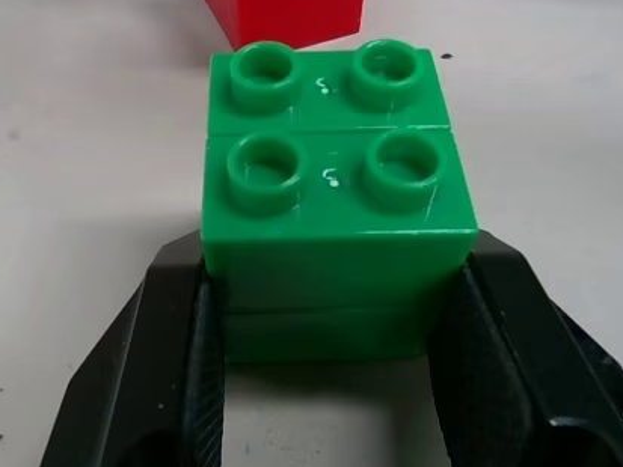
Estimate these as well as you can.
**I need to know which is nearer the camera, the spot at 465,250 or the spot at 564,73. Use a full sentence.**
Of the spot at 564,73 and the spot at 465,250, the one nearer the lens is the spot at 465,250.

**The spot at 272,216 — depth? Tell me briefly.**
The depth of the spot at 272,216 is 2.9 inches.

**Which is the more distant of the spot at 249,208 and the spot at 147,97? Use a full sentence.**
Of the spot at 249,208 and the spot at 147,97, the more distant from the viewpoint is the spot at 147,97.

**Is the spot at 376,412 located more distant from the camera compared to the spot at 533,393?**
yes

